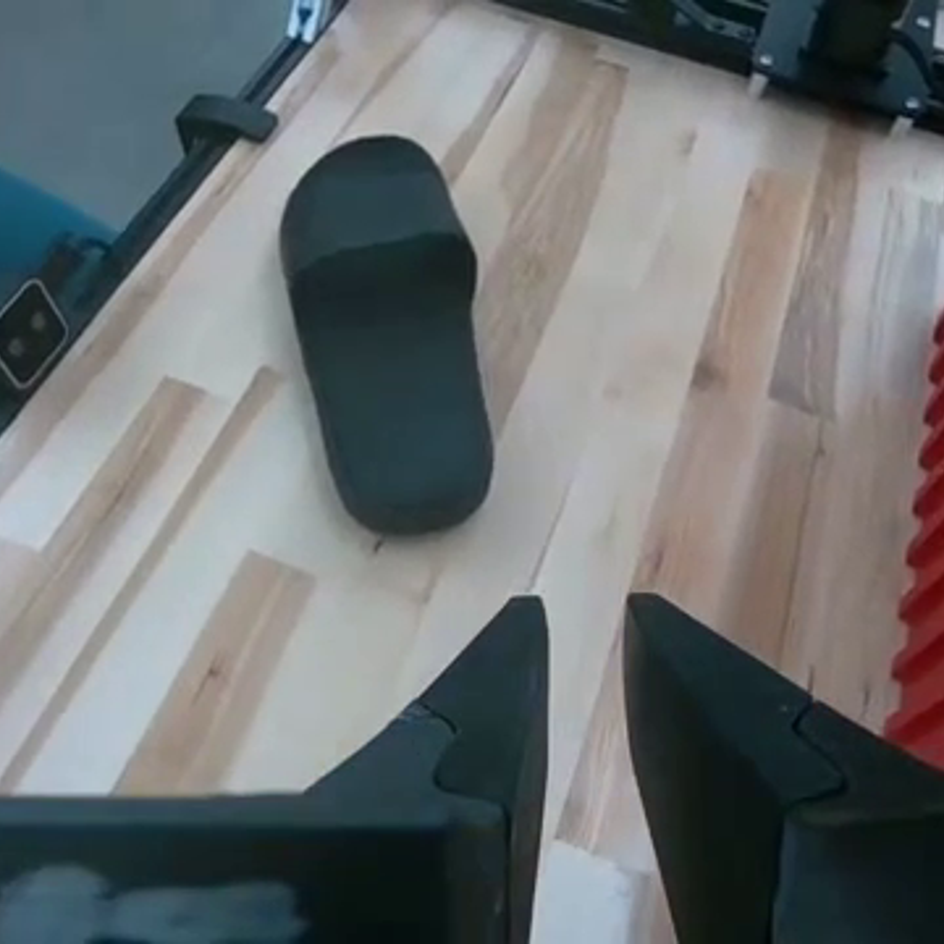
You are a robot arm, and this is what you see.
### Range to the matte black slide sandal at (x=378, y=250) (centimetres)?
roughly 42.2 cm

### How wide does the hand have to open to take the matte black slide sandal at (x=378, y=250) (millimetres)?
roughly 89 mm

